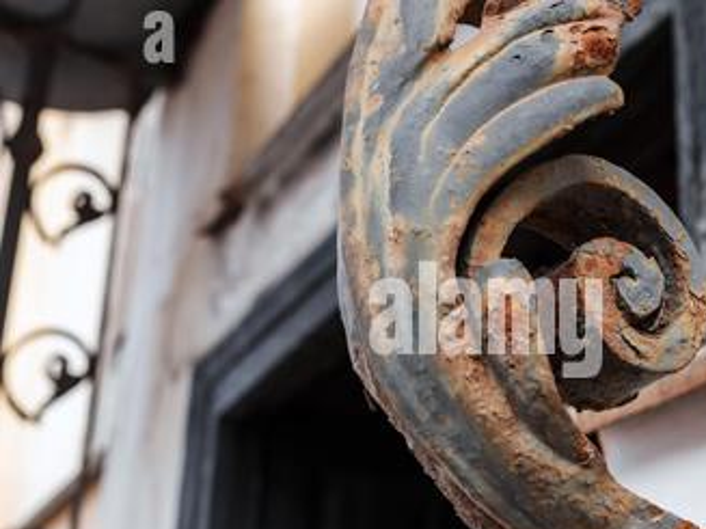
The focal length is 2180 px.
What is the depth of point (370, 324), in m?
1.014
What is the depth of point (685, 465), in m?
1.727
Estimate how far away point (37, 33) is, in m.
2.940
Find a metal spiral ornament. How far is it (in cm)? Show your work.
Position in the image: (80, 201)
Edges: (31, 223), (111, 184)
Apparent size = √((111 − 31)² + (223 − 184)²) = 89 px
True size ≈ 12.0 cm
Depth = focal length × true size ÷ apparent size = 2180 × 12.0 ÷ 89 = 293.9 cm
